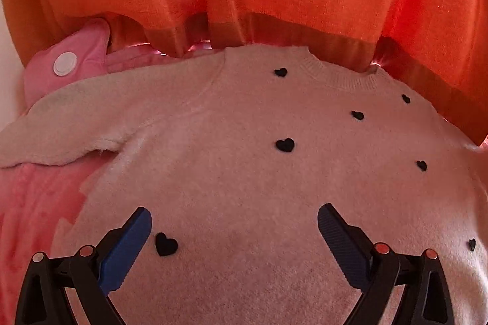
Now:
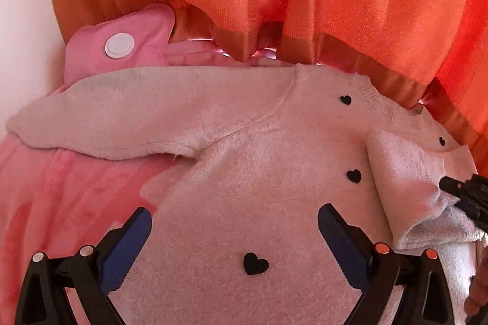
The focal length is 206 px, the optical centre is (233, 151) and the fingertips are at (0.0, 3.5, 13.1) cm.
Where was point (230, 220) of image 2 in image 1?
[146, 203]
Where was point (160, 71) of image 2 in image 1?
[100, 80]
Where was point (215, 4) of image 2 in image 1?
[137, 8]
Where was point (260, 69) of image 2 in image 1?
[190, 60]
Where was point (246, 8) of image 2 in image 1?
[166, 5]
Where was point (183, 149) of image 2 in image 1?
[108, 144]
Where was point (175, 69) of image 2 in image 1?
[113, 75]
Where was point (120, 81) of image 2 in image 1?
[68, 95]
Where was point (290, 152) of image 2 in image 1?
[211, 131]
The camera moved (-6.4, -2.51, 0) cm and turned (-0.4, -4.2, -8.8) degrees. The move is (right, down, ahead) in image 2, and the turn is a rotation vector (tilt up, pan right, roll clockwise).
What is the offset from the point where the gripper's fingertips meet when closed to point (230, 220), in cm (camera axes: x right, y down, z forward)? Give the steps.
Match in image 1: (146, 203)
Lens distortion: too large to triangulate
Depth by eye ~ 16.0 cm
Right of the camera ~ -0.2 cm
Down from the camera ~ 5.6 cm
Offset = (right, down, depth) - fingertips = (-0.2, 5.6, 16.0) - (0.0, 3.5, 13.1) = (-0.2, 2.1, 2.9) cm
Would the fingertips close on that exact spot? no
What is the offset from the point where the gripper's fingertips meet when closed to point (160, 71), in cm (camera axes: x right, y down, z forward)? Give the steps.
Match in image 1: (100, 80)
Lens distortion: too large to triangulate
Depth by eye ~ 27.3 cm
Right of the camera ~ -10.7 cm
Down from the camera ~ -11.7 cm
Offset = (right, down, depth) - fingertips = (-10.7, -11.7, 27.3) - (0.0, 3.5, 13.1) = (-10.7, -15.2, 14.2) cm
Would the fingertips close on that exact spot? no
